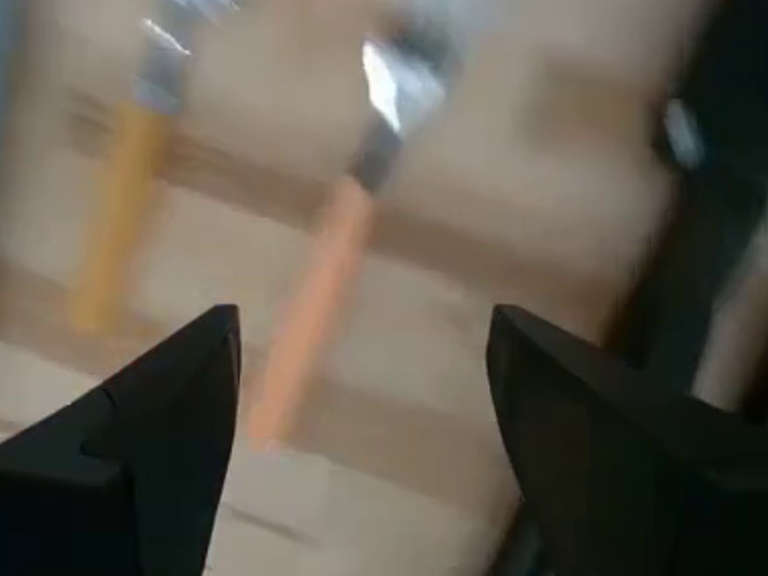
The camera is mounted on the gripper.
Please estimate the fingertips' distance from the fork at 345,220.
Answer:
13.6 cm.
